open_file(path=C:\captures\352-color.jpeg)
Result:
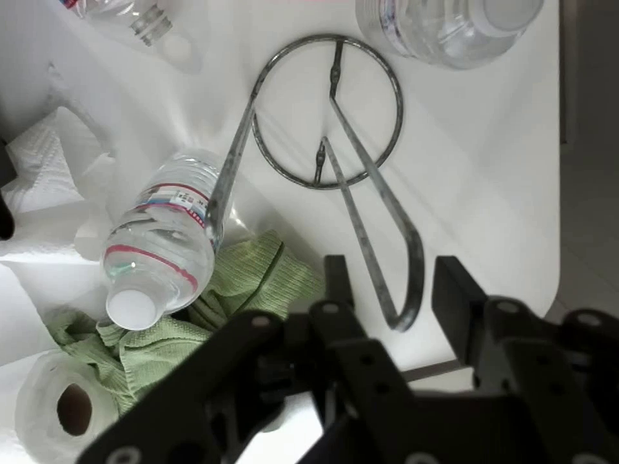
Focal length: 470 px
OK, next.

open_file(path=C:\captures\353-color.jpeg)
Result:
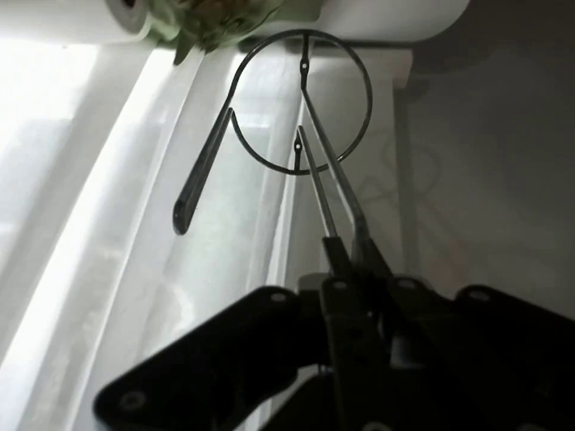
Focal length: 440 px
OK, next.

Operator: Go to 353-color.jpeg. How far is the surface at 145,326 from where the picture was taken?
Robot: Seen from the camera, the surface at 145,326 lies at a depth of 46.7cm.
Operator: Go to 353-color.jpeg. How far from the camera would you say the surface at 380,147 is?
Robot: The distance between the lens and the surface at 380,147 is 67.0cm.
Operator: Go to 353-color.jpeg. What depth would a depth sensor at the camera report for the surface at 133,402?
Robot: The camera's distance to the surface at 133,402 comes out to 8.2cm.
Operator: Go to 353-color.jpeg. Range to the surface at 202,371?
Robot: The distance from the camera to the surface at 202,371 is 9.1cm.
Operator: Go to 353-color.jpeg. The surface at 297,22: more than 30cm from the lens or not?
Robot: Yes.
